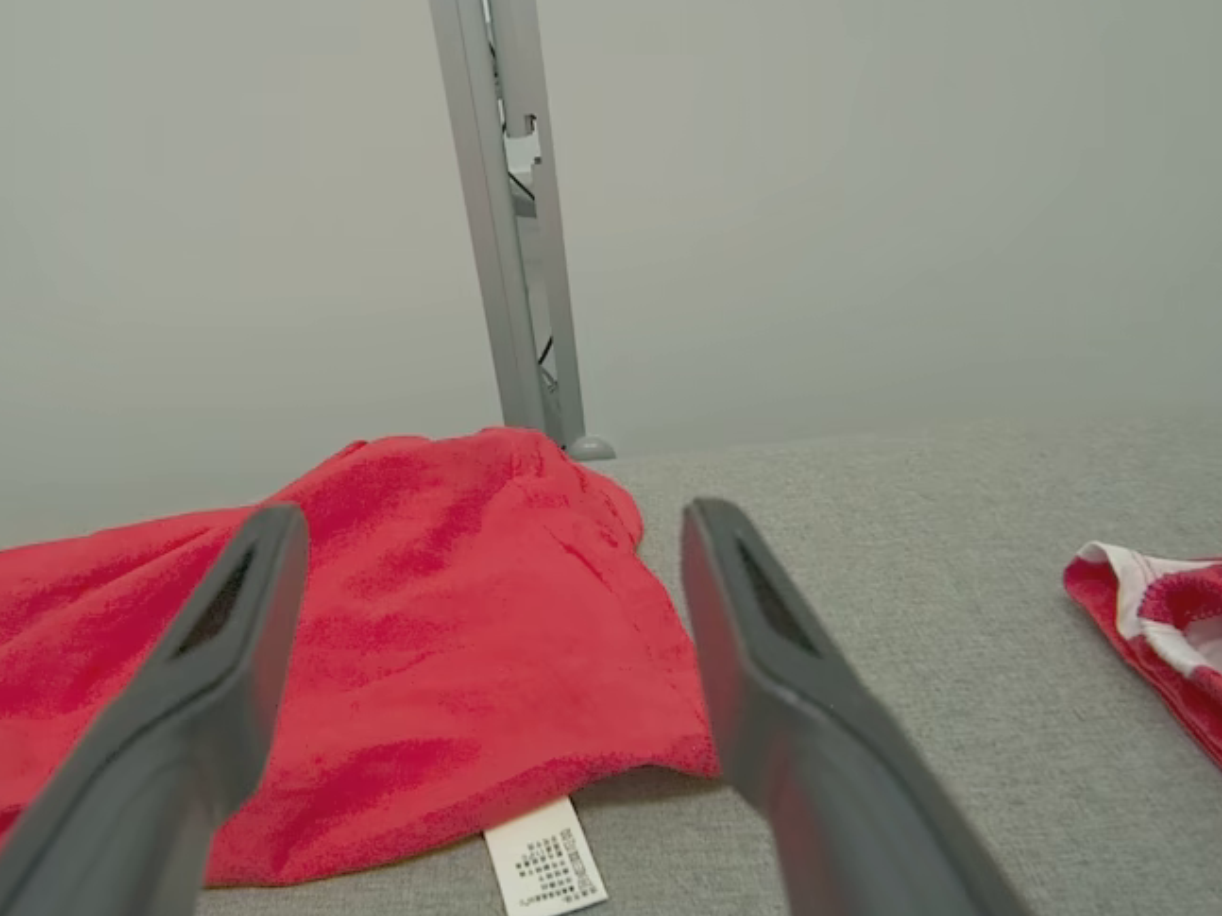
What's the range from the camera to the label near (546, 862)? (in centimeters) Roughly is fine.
The depth is 24cm.
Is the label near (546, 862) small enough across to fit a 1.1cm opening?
no
